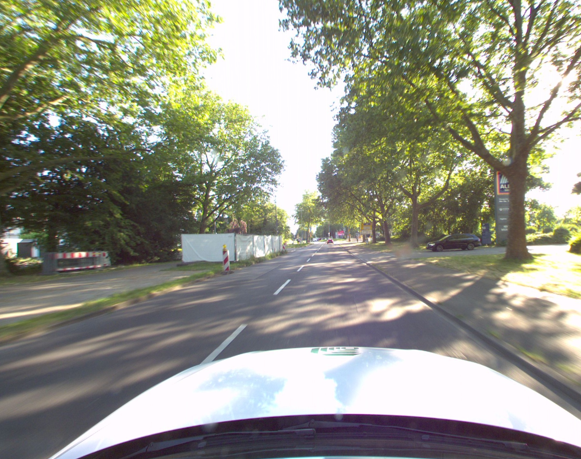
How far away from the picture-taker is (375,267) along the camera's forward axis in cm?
1547

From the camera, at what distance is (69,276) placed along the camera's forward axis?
1777 centimetres

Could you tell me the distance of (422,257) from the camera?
2046 cm

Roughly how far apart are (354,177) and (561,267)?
23182 mm

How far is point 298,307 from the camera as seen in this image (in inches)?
286

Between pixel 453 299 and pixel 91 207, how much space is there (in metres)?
23.4

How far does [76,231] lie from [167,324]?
16443 mm

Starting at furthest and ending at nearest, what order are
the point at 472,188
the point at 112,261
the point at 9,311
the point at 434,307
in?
the point at 472,188
the point at 112,261
the point at 9,311
the point at 434,307

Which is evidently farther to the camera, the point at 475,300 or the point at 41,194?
the point at 41,194

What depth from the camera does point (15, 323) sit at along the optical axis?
7.45 m

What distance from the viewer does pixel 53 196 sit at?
72.5ft

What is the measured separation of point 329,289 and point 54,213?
64.6 ft

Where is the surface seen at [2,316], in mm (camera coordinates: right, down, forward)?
(-6834, 2097, 8156)

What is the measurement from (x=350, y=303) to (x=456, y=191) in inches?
1385

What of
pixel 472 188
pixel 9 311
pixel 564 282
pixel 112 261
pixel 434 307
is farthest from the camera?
pixel 472 188

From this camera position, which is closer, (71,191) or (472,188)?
(71,191)

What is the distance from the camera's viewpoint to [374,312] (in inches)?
251

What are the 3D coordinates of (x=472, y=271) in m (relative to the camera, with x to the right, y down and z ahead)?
(7.51, 1.69, 11.14)

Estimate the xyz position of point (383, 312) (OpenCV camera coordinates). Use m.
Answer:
(2.11, 1.84, 6.34)

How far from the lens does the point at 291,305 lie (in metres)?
7.49

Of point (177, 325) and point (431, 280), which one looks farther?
point (431, 280)

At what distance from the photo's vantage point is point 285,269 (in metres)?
17.4

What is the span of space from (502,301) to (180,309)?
8.58m
